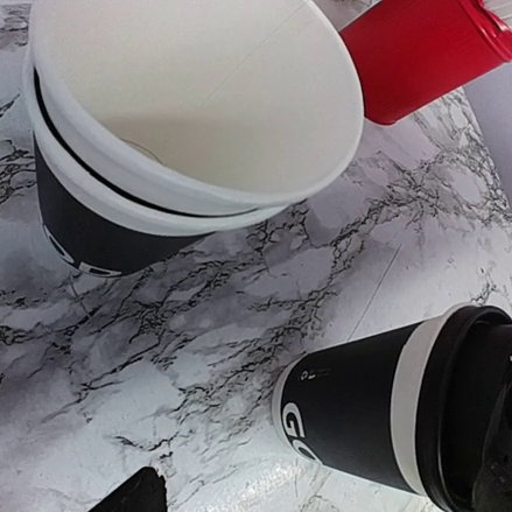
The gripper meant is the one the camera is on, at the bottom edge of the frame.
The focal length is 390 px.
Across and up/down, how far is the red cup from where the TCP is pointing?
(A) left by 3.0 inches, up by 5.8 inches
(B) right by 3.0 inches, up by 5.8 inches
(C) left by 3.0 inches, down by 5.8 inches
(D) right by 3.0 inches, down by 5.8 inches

(B)

